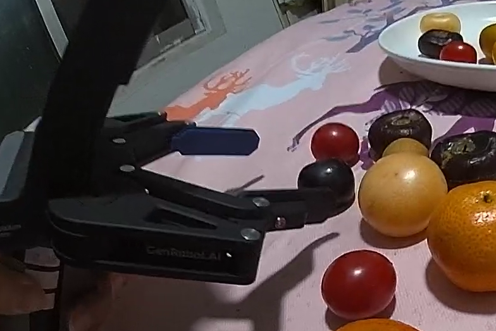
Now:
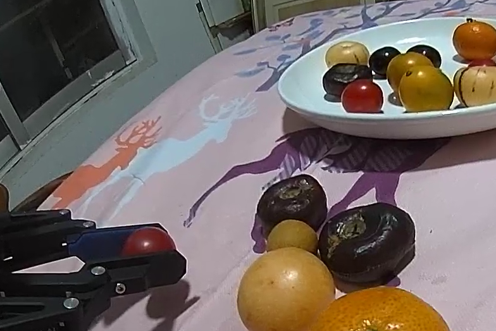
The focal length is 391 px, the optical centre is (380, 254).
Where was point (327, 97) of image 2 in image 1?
[423, 56]
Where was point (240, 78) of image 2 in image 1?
[328, 41]
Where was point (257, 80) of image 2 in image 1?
[345, 43]
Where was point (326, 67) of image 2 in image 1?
[420, 31]
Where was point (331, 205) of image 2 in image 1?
[435, 138]
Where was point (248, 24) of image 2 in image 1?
[317, 4]
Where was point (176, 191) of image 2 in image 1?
[275, 125]
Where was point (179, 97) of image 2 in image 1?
[266, 54]
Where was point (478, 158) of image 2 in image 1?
out of view
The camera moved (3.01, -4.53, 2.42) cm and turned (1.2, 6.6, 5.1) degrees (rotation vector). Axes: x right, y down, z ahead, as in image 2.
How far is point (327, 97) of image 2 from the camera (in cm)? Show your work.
In image 1: (423, 56)
Lens distortion: too large to triangulate
Estimated depth ≈ 32.6 cm
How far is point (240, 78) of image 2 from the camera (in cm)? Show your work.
In image 1: (328, 41)
Lens distortion: too large to triangulate
Estimated depth ≈ 45.7 cm
